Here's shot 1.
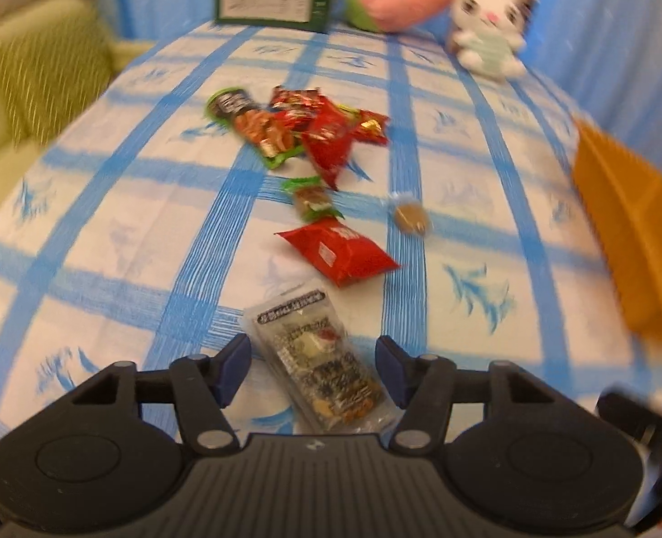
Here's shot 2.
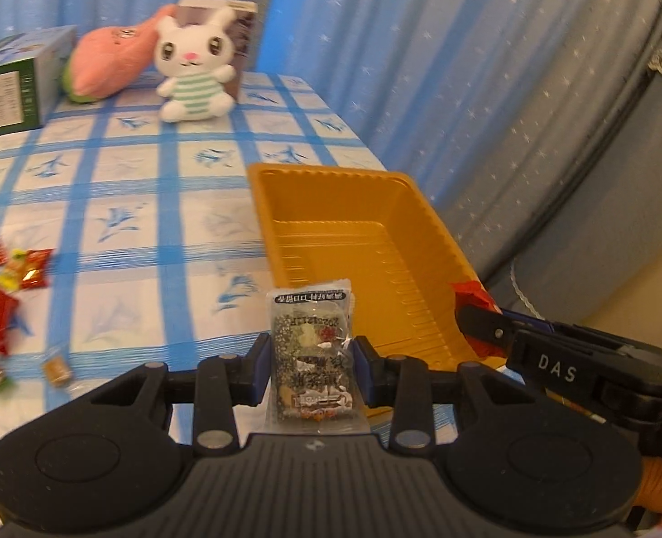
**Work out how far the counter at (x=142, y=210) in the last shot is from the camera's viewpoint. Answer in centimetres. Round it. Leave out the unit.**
34

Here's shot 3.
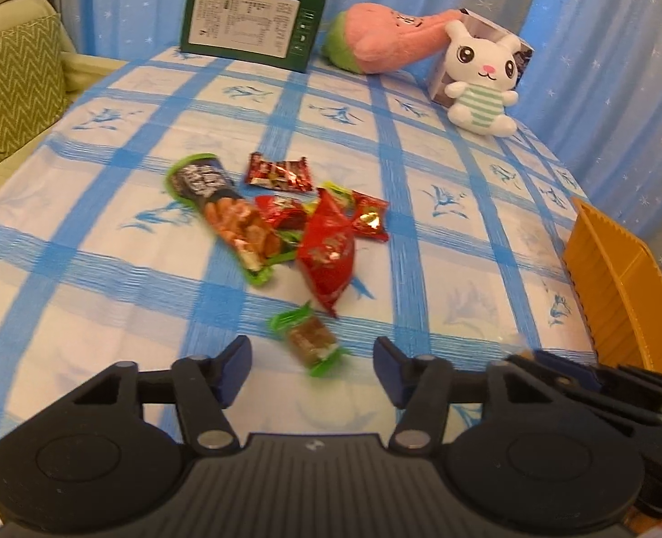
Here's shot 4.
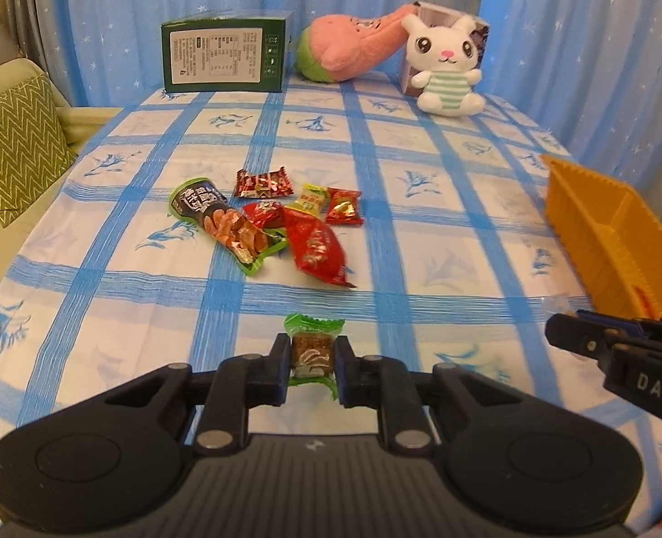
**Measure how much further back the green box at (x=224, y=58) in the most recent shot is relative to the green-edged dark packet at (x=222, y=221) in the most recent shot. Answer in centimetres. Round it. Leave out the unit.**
20

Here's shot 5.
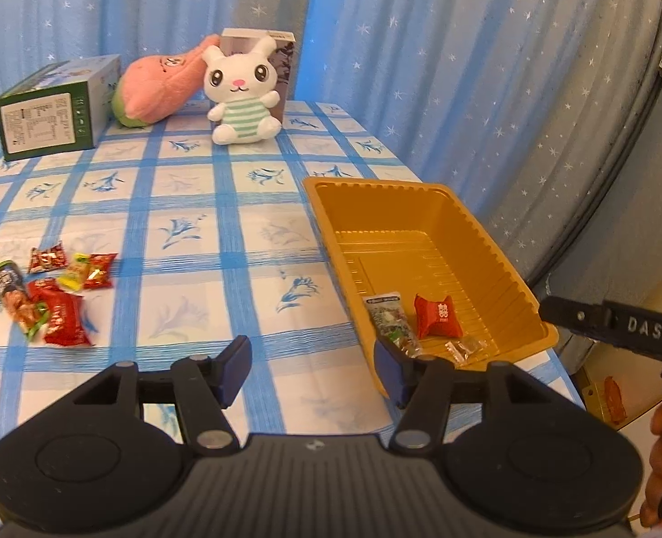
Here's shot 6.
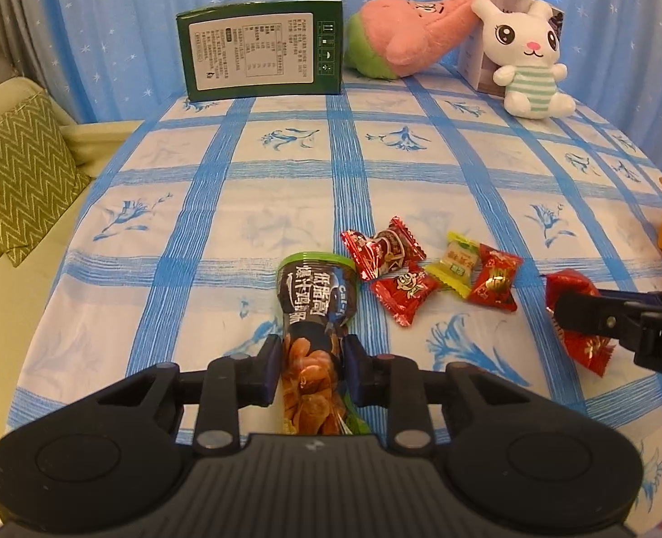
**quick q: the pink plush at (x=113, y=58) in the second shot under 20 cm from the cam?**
No

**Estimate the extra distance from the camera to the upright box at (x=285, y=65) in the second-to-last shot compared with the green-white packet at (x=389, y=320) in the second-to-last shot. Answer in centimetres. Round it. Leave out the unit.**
22

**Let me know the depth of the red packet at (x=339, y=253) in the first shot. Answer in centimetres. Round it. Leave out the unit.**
18

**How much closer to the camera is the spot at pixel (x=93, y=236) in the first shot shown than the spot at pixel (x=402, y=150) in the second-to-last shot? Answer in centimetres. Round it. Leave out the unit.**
72

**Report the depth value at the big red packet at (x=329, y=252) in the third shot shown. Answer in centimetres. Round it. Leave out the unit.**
19

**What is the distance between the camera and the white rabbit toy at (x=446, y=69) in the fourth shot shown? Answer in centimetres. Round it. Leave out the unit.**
46

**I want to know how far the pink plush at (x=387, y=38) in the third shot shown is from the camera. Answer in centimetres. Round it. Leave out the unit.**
44

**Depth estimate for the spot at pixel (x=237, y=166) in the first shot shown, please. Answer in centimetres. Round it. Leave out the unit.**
25

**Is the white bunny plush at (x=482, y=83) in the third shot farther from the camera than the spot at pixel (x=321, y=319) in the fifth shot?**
Yes

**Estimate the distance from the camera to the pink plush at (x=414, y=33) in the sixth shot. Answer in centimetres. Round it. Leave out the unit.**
37

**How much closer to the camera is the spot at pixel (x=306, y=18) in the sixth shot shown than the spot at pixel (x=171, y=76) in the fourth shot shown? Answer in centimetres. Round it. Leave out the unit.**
13

